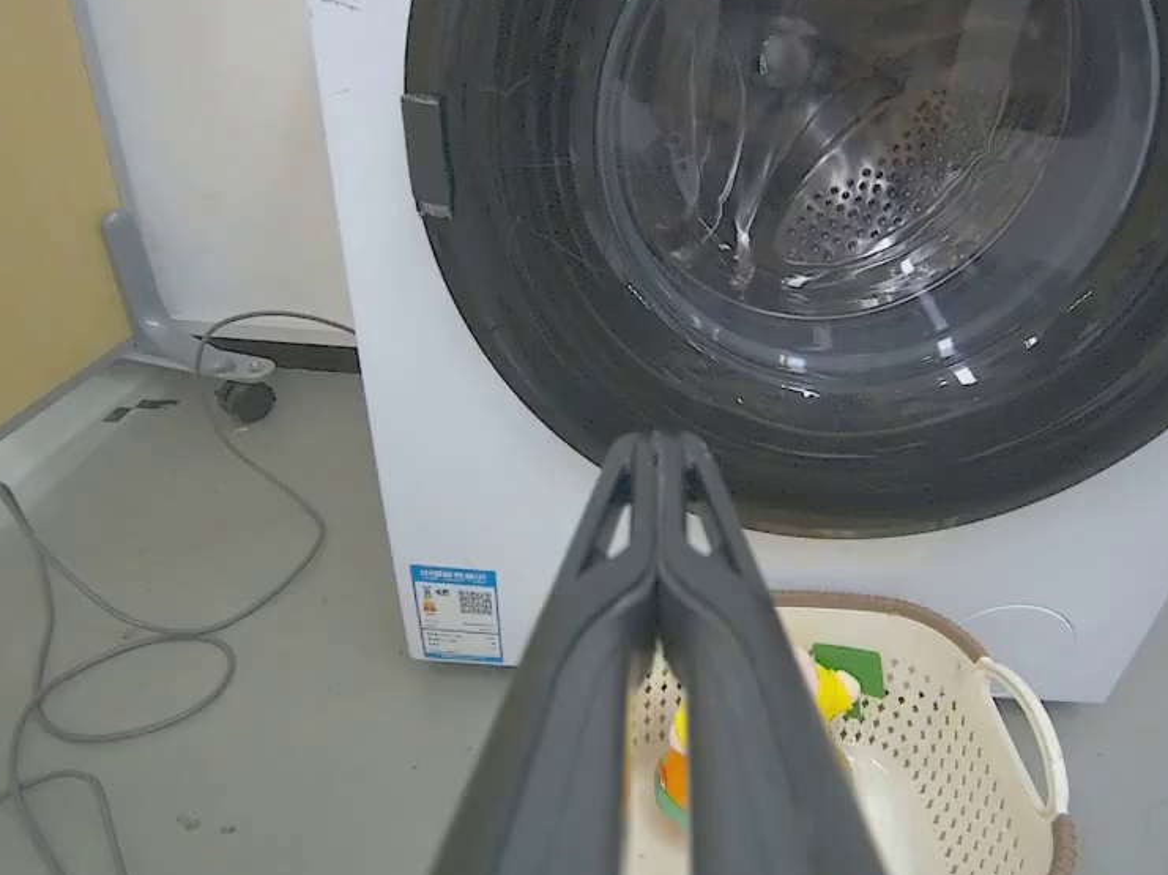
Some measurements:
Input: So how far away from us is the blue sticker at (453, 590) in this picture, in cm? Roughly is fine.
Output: 63 cm
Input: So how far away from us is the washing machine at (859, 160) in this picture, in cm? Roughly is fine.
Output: 49 cm
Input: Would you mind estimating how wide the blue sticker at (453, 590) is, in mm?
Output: 70 mm
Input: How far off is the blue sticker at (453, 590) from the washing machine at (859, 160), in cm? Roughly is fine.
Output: 45 cm
